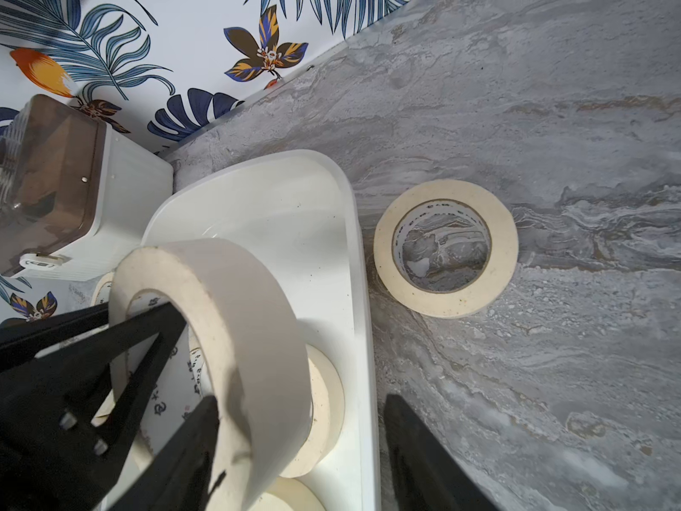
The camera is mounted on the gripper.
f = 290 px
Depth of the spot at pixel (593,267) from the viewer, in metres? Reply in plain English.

The z-distance from the camera to the spot at pixel (593,267) is 0.254 metres.

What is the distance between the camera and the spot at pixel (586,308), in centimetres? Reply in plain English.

The z-distance from the camera to the spot at pixel (586,308) is 25.1 centimetres.

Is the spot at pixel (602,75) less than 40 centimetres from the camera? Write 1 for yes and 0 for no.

1

